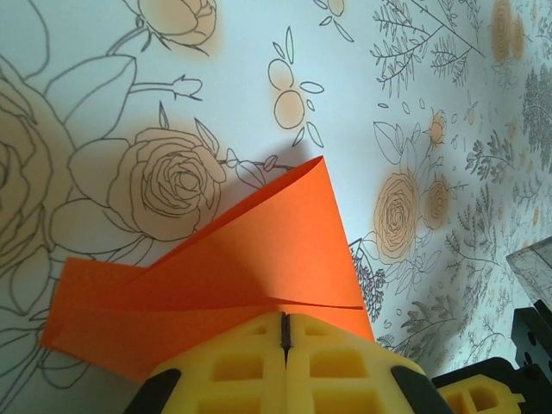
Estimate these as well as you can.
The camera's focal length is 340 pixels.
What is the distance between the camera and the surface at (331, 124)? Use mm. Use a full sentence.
From the viewpoint of this photo, the surface at (331, 124) is 114 millimetres away.
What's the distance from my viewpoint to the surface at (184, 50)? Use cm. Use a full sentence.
In this image, the depth of the surface at (184, 50) is roughly 7.7 centimetres.
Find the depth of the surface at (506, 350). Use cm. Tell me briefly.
The depth of the surface at (506, 350) is 31.0 centimetres.
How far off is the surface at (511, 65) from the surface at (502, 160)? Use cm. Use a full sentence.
The actual distance between the surface at (502, 160) and the surface at (511, 65) is close to 7.0 centimetres.
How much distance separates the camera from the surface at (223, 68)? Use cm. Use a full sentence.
Measured from the camera, the surface at (223, 68) is 8.4 centimetres away.
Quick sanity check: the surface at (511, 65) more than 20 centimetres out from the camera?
yes
